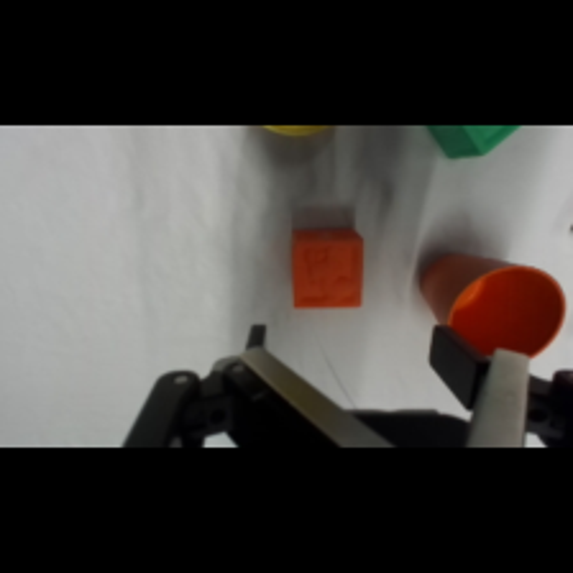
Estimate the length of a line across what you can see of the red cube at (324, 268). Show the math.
True size ≈ 5.4 cm
Endpoints: (292, 268), (361, 268)
Size in the image = 361 − 292 = 69 px
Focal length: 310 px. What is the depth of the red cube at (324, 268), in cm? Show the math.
Distance from the camera = focal length × true size ÷ size in the image = 310 × 5.4 ÷ 69 = 24.3 cm
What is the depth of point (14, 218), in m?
0.29
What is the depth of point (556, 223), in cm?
27.6
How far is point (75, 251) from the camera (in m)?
0.30
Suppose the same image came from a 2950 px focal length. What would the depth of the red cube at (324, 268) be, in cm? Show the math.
Distance from the camera = focal length × true size ÷ size in the image = 2950 × 5.4 ÷ 69 = 230.9 cm
